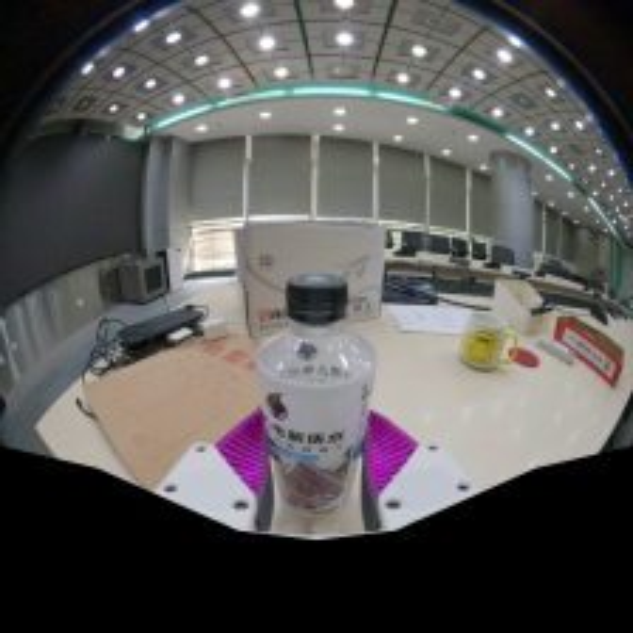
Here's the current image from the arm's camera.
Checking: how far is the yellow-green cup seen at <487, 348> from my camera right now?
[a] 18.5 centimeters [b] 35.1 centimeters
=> [b] 35.1 centimeters
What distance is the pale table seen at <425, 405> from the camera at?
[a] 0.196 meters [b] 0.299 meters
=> [b] 0.299 meters
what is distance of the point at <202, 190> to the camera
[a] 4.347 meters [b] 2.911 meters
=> [a] 4.347 meters
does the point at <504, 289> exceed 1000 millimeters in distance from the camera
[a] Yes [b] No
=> [b] No
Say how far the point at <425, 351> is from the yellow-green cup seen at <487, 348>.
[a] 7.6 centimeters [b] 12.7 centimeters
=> [b] 12.7 centimeters
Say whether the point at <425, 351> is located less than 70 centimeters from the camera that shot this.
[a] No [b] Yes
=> [b] Yes
